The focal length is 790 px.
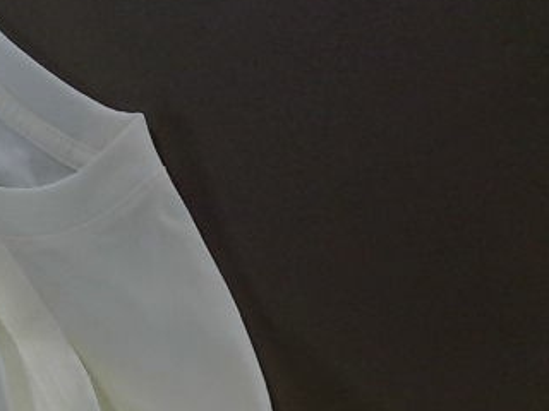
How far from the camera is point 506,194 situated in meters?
0.28

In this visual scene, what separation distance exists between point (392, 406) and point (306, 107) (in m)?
0.11

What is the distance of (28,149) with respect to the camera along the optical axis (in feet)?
1.06

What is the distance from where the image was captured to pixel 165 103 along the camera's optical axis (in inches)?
12.26

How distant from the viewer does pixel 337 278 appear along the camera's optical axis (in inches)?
11.56

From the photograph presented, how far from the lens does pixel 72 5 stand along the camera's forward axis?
32.1 centimetres

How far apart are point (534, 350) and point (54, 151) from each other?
19.7cm

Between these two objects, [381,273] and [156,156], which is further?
[156,156]

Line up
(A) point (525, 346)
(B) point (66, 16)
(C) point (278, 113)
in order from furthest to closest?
(B) point (66, 16) > (C) point (278, 113) > (A) point (525, 346)

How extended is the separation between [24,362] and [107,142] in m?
0.10

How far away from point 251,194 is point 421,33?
0.271 feet

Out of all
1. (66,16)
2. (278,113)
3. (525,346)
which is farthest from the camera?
(66,16)

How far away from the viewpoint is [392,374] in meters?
0.29

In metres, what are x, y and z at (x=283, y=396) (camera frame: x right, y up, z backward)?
(0.004, -0.072, -0.296)

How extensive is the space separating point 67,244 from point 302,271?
9.8cm

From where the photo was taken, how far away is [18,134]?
1.065 feet

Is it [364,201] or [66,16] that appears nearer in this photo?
[364,201]

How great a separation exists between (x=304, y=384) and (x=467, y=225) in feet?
0.27

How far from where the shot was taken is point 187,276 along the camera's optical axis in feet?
1.00

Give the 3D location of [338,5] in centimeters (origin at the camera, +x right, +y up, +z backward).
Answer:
(2.3, 7.2, -29.7)

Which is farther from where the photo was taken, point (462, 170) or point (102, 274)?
point (102, 274)

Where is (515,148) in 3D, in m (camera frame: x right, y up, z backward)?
(0.081, 0.019, -0.281)

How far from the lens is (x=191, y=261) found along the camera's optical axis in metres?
0.31
